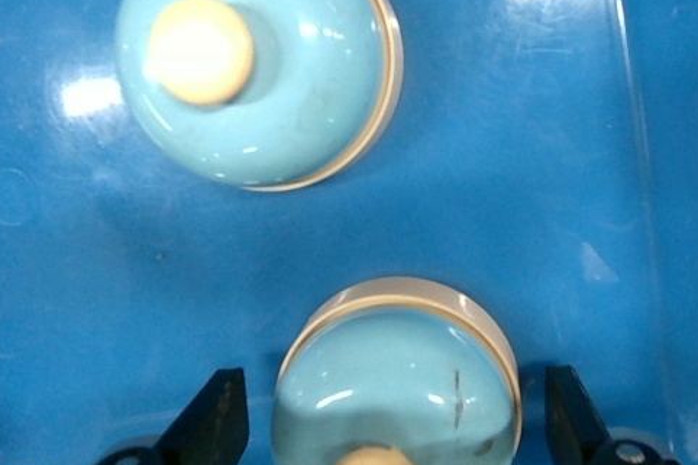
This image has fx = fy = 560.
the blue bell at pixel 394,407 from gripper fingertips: 1.9 in
